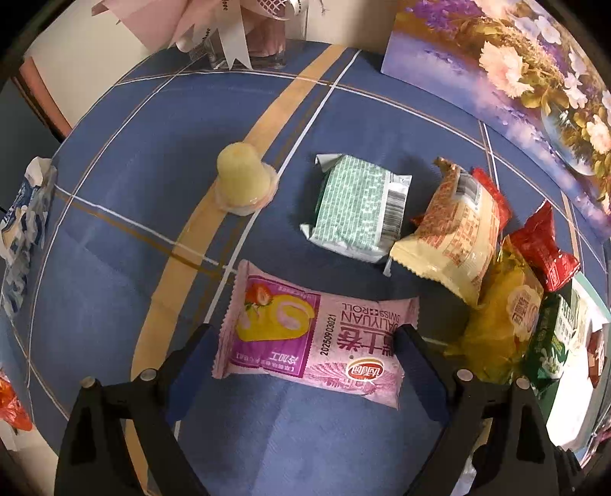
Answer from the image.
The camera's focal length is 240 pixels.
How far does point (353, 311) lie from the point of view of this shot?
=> around 11.4 centimeters
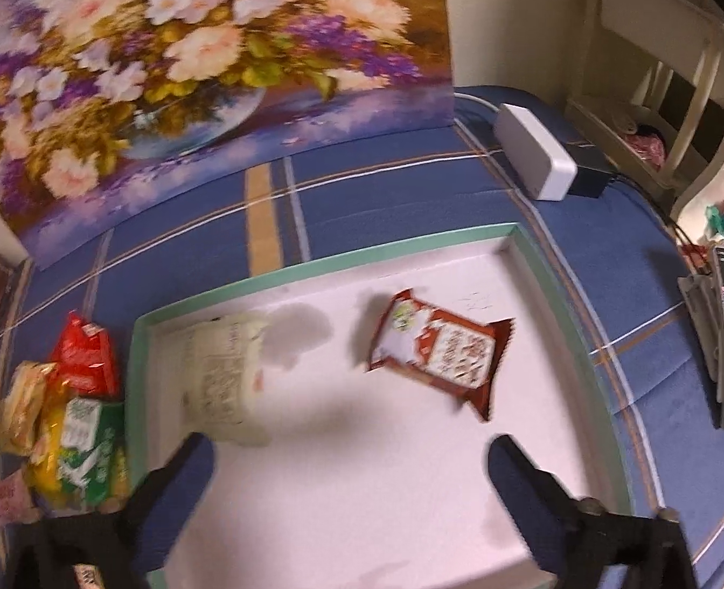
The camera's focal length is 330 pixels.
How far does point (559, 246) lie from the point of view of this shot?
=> around 24.5 centimeters
